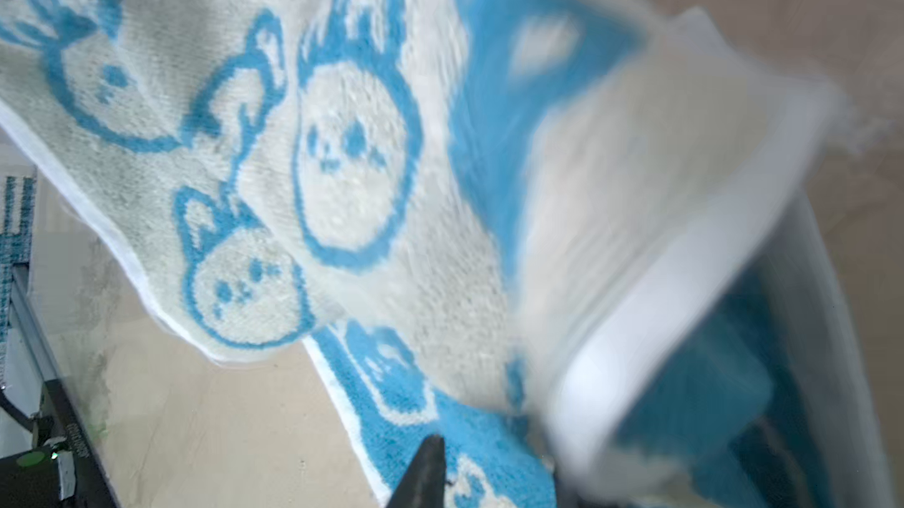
The towel near (401, 160) is positioned to the gripper's left.
The approach depth from the fingertips to the towel near (401, 160) is about seventeen millimetres.
